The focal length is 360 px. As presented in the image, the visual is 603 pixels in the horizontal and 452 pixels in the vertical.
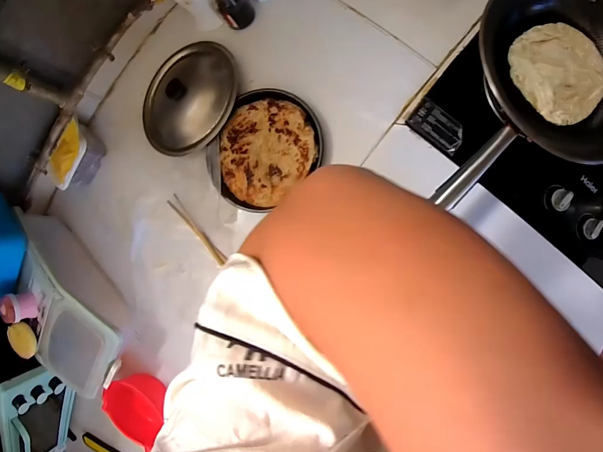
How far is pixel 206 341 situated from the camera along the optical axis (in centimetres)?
13.6

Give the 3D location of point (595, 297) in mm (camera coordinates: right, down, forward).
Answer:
(505, 150, 466)

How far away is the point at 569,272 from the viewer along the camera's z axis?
0.487 m

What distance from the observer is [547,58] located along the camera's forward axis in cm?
44.9

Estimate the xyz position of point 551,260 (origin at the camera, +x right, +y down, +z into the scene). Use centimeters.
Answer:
(40.4, 6.9, 48.1)

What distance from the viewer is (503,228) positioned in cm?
49.3

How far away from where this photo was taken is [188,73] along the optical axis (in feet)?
2.021

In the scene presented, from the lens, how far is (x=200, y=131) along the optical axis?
2.016 ft

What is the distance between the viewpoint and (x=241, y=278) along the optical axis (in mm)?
142

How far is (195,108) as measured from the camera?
608 mm

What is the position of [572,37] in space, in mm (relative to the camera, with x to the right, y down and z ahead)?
(465, -331, 427)

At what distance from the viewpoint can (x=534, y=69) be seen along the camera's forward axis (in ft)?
1.504
